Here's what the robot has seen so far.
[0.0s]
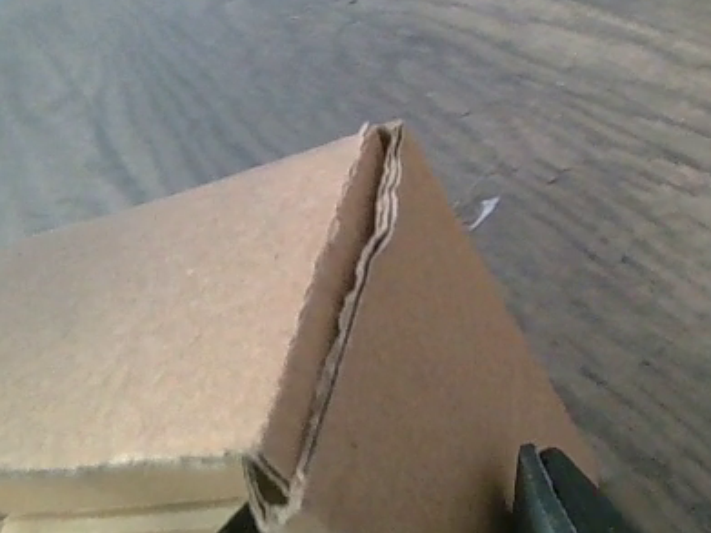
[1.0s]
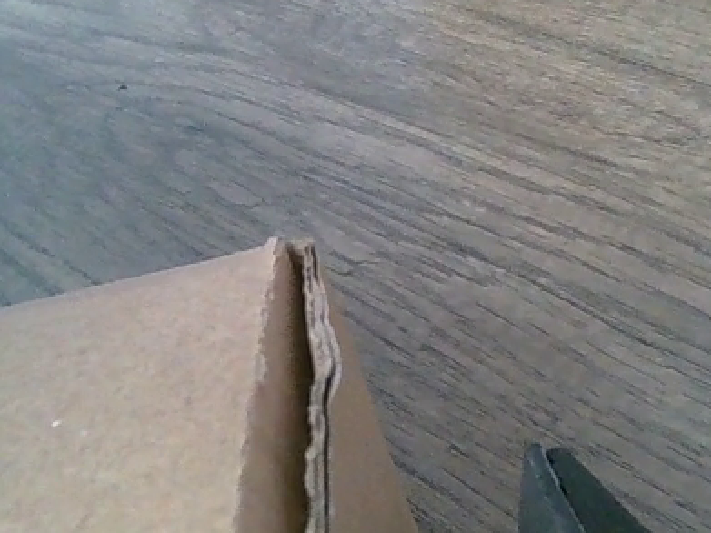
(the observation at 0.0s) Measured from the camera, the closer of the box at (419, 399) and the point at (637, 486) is the box at (419, 399).
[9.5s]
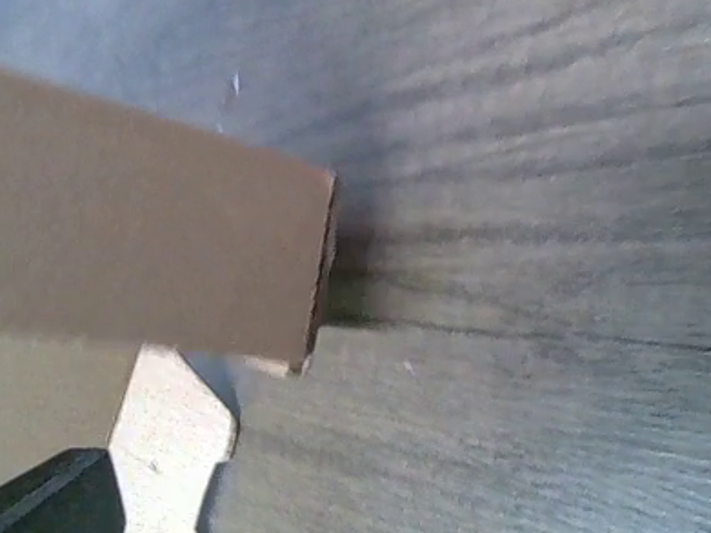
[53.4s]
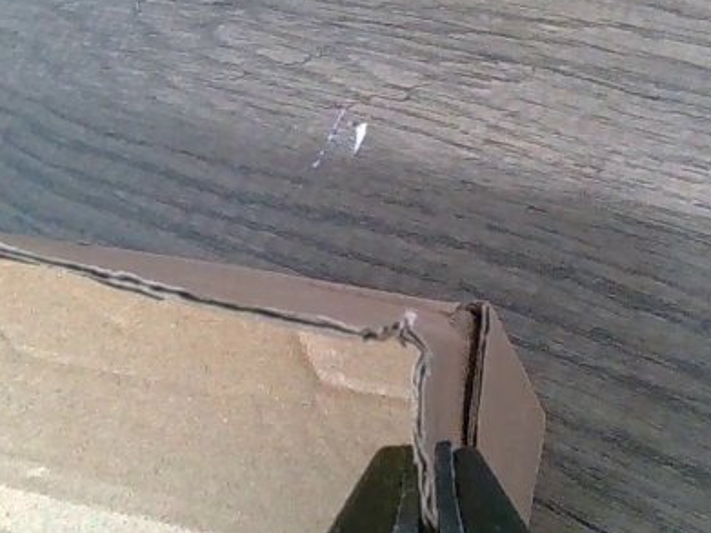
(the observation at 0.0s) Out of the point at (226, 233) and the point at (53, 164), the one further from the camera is the point at (53, 164).
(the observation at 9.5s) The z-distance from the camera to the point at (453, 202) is 0.173 meters.
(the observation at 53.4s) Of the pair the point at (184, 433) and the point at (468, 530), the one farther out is the point at (184, 433).
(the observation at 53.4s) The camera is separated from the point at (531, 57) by 0.230 meters.
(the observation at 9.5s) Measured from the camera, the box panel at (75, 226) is 0.139 meters away.
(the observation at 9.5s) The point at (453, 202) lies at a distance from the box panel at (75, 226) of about 0.085 meters.
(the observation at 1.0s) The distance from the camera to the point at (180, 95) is 0.277 meters.
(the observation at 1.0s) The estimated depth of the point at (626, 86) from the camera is 0.225 meters.
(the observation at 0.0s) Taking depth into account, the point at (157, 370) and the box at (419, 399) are 0.029 meters apart.
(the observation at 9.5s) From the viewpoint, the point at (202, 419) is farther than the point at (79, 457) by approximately 0.162 meters.
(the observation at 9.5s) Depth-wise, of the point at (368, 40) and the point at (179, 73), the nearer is the point at (368, 40).
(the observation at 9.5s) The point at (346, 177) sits 0.210 meters from the camera.
